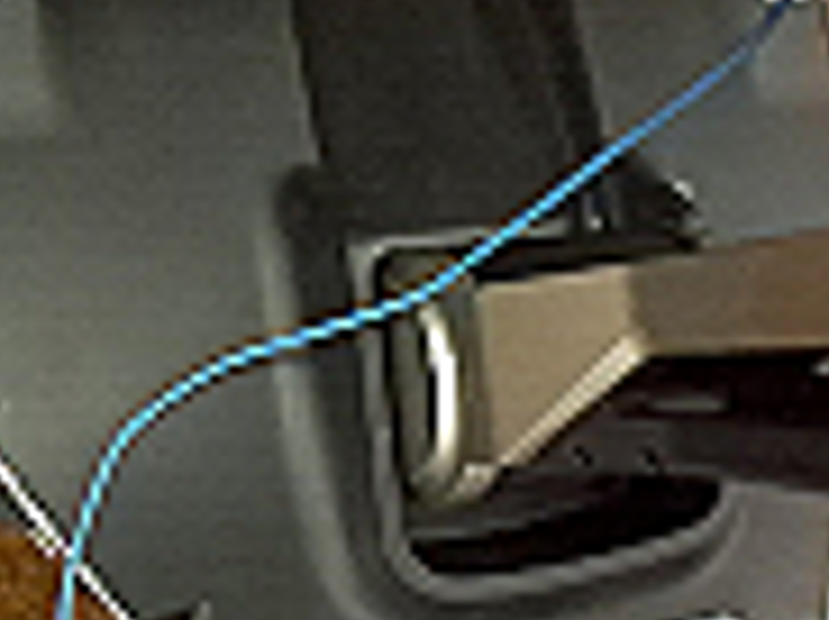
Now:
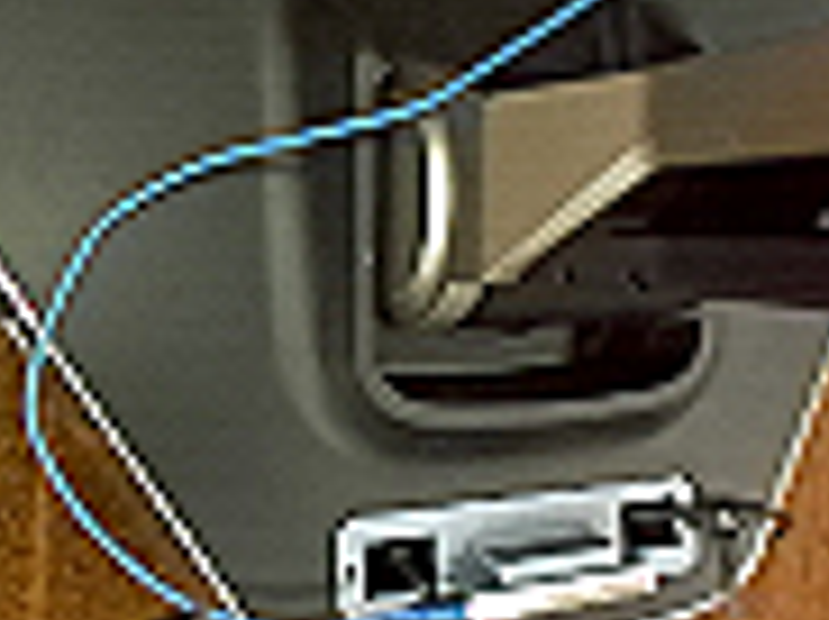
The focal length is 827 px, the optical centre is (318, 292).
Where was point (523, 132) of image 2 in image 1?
[517, 323]
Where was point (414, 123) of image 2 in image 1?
[411, 313]
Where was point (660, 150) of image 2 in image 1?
[650, 341]
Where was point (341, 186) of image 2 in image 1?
[349, 374]
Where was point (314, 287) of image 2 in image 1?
[332, 472]
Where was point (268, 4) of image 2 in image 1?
[259, 204]
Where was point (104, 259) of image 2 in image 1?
[130, 469]
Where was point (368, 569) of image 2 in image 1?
out of view
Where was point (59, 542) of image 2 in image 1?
out of view
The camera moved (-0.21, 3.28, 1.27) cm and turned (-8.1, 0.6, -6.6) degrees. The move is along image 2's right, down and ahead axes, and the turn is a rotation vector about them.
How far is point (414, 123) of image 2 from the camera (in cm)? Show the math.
Same point in image 1: (411, 313)
Lens distortion: small
With the camera's turn undone = (411, 313) rotated by (8.1, -0.6, 6.6) degrees = (406, 206)
Parallax in y = 206 - 123 = 83 px
Pixels from centre = 206 - 292 = -86 px
Depth = (focal length * move down - pixels from centre * move ahead) / parallax = (827 * 3.28 - (-86) * 1.27) / 83 = (2712.56 - (-109.22)) / 83 = 2821.78 / 83 = 34.0 cm
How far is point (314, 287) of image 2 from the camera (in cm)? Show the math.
Same point in image 1: (332, 472)
Lens distortion: small
With the camera's turn undone = (332, 472) rotated by (8.1, -0.6, 6.6) degrees = (309, 353)
Parallax in y = 353 - 287 = 66 px
Pixels from centre = 353 - 292 = 61 px
Depth = (focal length * move down - pixels from centre * move ahead) / parallax = (827 * 3.28 - 61 * 1.27) / 66 = (2712.56 - 77.47) / 66 = 2635.09 / 66 = 39.9 cm
